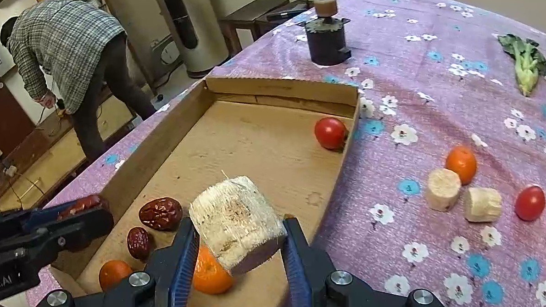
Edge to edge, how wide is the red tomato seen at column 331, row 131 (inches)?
1.3 in
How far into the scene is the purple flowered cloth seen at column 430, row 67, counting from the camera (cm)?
30.9 cm or so.
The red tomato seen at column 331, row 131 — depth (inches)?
Around 10.0 in.
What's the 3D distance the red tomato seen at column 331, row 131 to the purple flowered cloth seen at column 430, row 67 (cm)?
Looks like 20.9 cm.
